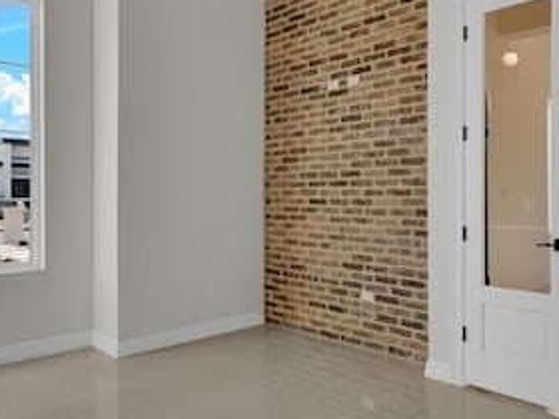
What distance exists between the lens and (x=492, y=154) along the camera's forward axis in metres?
3.87

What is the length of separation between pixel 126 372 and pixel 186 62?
253 centimetres

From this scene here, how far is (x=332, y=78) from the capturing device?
504 cm

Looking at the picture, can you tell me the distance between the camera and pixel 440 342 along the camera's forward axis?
4152 mm

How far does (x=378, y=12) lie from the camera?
466cm

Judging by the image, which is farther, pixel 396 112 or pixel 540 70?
pixel 396 112

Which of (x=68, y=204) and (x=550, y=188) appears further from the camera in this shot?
(x=68, y=204)

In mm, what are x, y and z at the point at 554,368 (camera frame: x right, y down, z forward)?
(1573, 912, 3569)

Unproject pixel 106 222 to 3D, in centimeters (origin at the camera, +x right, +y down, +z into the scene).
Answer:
(-137, 10, 465)

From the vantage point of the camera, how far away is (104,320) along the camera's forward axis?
184 inches

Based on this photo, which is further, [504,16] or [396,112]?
[396,112]

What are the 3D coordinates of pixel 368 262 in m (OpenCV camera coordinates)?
(0.70, 0.42, 4.82)

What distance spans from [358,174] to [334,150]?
13.1 inches

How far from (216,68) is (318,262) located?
191 centimetres

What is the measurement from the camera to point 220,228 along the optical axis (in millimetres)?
5288

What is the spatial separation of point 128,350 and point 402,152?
2576 millimetres

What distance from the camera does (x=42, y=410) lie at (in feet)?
11.3

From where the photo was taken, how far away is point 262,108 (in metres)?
5.66

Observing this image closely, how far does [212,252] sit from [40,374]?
5.70 feet

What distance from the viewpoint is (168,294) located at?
487 cm

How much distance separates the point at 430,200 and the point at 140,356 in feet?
8.04
